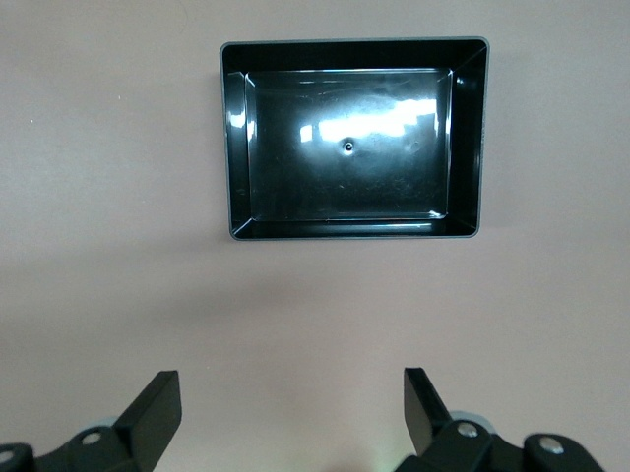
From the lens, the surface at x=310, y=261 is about 594 millimeters away.
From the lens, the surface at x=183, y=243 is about 593 millimeters away.
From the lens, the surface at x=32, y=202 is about 582 millimeters away.
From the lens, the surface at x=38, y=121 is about 561 millimeters away.
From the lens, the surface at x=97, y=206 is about 583 millimeters away.
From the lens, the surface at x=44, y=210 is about 585 millimeters away.
